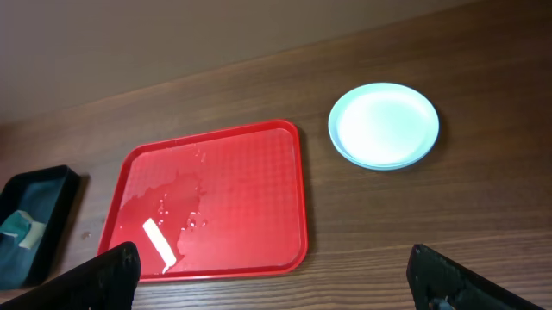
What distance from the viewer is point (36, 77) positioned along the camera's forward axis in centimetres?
73.6

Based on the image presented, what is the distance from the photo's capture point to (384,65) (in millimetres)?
604

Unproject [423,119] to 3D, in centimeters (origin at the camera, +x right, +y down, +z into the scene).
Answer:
(26.9, -6.2, 49.8)

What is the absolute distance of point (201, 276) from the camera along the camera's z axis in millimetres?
462

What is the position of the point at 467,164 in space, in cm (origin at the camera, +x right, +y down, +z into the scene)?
(31.4, 1.6, 45.1)

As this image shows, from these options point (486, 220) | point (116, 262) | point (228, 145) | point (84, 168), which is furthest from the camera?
point (84, 168)

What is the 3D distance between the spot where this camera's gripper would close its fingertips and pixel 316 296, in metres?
0.364

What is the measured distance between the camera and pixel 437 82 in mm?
547

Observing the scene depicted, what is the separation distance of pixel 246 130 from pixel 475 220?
0.429 m

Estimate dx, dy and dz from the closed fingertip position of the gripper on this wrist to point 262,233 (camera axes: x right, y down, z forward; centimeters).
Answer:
(-1.8, 10.2, 38.3)

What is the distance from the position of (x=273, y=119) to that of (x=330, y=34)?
0.866ft

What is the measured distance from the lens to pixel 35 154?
2.490 feet

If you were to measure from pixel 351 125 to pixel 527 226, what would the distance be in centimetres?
29.8

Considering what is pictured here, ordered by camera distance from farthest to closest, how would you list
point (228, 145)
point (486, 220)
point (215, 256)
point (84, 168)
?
point (84, 168), point (228, 145), point (215, 256), point (486, 220)

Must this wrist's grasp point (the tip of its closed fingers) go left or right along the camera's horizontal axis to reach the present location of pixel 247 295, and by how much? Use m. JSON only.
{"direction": "left", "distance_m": 0.039}

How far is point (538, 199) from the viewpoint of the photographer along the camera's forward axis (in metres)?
0.399

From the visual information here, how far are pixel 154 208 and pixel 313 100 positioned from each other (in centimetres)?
39.8

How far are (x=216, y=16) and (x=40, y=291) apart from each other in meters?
0.657

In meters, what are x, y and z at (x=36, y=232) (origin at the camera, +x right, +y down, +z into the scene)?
(-0.505, 0.169, 0.591)

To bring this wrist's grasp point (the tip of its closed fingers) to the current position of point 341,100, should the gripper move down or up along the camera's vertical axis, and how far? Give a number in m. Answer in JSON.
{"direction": "up", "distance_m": 0.139}

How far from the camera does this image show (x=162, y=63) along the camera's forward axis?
28.28 inches

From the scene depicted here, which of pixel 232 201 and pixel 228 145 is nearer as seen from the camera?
pixel 232 201

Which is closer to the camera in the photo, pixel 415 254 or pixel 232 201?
pixel 415 254

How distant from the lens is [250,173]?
54.6 cm

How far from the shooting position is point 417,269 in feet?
0.291

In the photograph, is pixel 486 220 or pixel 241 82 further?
pixel 241 82

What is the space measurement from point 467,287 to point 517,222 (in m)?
0.444
